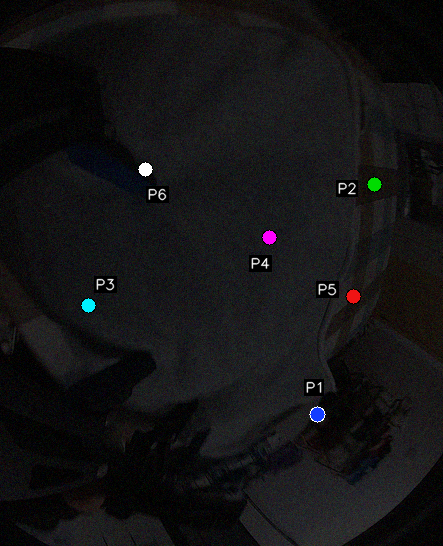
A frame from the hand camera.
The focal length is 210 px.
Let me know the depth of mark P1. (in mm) 1006 millimeters.
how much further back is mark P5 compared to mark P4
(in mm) 197 millimeters.
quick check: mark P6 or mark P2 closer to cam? Mark P6.
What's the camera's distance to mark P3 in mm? 94 millimeters.
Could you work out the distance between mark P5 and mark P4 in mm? 305 millimeters.
